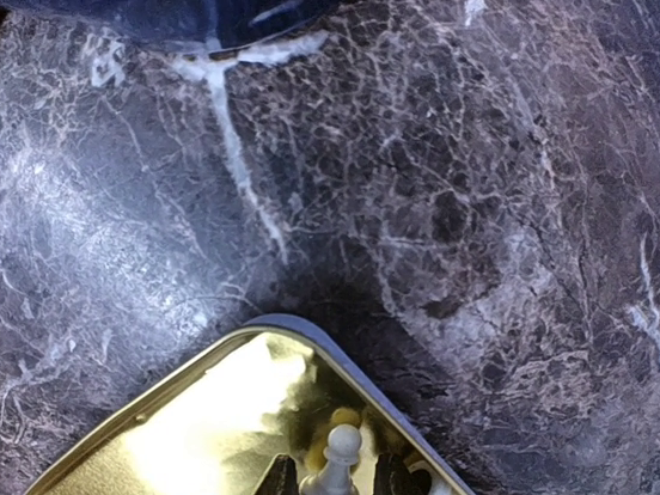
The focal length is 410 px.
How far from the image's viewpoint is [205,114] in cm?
8.5

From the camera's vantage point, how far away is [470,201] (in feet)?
0.279

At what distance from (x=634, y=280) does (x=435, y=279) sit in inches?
2.15

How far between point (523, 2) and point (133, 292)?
117 mm

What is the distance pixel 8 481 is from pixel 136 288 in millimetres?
130

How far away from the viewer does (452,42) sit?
7.9 centimetres

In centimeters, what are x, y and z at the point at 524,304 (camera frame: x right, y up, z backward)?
(4.6, -1.3, -8.8)

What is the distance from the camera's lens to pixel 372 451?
0.094 meters

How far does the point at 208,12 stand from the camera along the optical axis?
7.6 centimetres

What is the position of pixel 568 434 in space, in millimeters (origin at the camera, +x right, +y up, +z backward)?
(68, -53, -95)

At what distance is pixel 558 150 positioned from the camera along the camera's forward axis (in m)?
0.081

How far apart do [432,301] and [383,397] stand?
0.024 meters

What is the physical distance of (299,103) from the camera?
0.084 metres

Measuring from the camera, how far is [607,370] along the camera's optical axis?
0.090 m

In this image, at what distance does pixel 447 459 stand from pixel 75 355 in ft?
0.359

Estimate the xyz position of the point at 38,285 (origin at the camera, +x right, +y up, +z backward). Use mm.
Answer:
(-84, -10, -97)

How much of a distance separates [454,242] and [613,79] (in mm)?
57

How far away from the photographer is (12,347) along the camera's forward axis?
4.06 inches
